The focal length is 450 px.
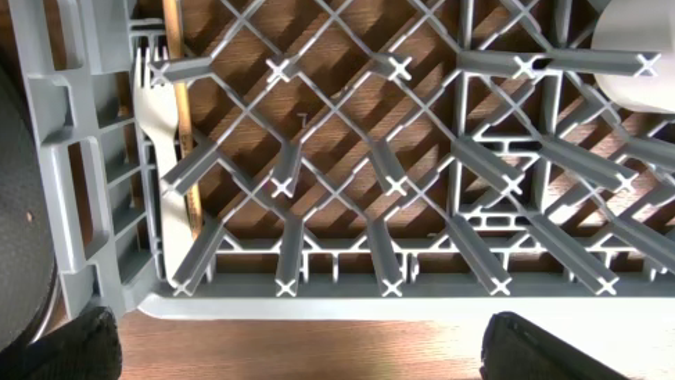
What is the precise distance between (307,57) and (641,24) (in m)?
0.176

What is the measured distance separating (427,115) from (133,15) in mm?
193

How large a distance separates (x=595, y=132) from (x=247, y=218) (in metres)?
0.234

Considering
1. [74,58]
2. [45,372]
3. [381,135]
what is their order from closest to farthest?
[45,372], [74,58], [381,135]

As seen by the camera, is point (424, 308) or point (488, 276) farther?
point (424, 308)

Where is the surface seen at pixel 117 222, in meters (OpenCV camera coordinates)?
(-0.134, 0.020, 0.264)

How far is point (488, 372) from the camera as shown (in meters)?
0.099

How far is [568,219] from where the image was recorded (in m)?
0.318

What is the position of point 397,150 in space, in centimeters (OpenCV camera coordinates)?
(3.9, -2.6, 30.1)

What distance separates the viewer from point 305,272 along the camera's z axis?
0.308 metres

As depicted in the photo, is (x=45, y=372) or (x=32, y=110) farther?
(x=32, y=110)

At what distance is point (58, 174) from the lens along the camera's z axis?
0.656 feet

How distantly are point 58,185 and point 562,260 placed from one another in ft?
0.877

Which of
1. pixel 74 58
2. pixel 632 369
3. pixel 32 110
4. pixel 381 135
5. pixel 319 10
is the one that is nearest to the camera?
pixel 32 110

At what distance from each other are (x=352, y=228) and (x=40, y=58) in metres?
0.211

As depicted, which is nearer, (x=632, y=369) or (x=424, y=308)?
(x=424, y=308)

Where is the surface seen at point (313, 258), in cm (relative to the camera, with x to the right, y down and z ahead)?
(-1.7, 4.7, 31.5)

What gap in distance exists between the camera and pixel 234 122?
0.280 m

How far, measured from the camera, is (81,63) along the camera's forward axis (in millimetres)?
215

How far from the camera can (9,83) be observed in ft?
0.907

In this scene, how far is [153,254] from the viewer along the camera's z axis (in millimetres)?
300

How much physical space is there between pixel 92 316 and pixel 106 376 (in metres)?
0.014

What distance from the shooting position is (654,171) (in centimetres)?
29.6
